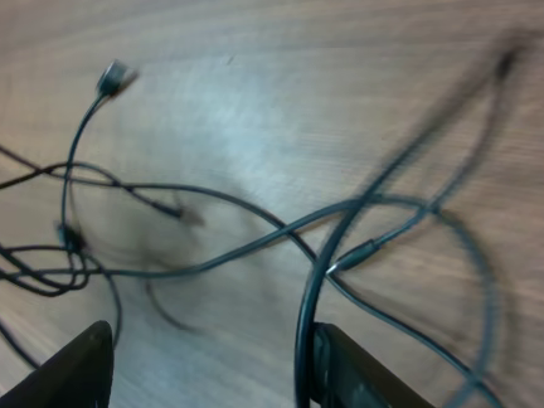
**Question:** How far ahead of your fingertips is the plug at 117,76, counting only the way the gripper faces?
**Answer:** around 10.7 inches

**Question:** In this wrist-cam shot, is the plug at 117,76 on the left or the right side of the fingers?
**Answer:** left

